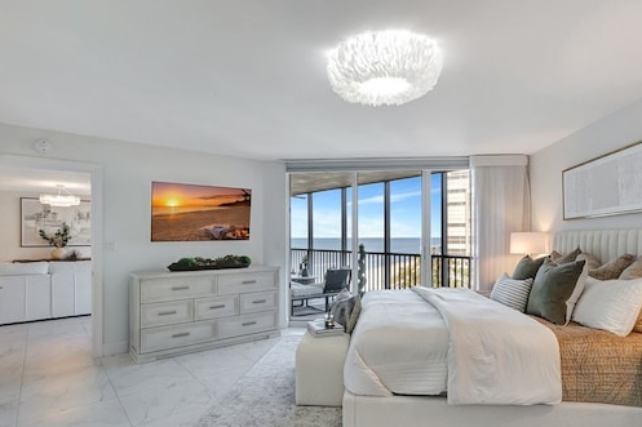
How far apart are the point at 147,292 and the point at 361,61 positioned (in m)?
3.12

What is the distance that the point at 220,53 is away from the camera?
2096mm

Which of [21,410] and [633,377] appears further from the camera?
[21,410]

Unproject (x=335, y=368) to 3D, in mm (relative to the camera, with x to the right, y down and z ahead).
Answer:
(109, 1118, 2478)

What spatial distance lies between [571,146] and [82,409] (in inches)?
188

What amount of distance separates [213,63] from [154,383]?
8.52ft

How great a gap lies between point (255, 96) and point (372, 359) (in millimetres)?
1993

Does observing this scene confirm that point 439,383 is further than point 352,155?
No

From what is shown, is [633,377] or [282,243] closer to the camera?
[633,377]

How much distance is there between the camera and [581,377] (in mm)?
1831

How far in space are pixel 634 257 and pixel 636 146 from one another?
83 centimetres

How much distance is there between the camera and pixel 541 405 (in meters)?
1.85

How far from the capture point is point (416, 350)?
79.6 inches

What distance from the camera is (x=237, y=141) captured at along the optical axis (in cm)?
394

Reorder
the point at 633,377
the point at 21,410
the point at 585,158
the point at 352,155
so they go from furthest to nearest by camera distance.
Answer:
the point at 352,155, the point at 585,158, the point at 21,410, the point at 633,377

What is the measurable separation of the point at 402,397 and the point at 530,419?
0.72 metres

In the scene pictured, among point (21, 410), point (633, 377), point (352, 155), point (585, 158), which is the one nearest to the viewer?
point (633, 377)

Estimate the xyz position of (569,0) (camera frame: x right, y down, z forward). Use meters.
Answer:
(1.08, -0.92, 1.54)

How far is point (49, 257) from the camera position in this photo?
657 centimetres

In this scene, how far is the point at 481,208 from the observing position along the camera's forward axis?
14.3ft

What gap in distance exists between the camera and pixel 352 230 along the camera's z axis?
4.89 metres

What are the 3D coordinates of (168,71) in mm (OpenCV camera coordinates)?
(-930, -869, 2337)

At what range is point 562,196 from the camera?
3562 mm
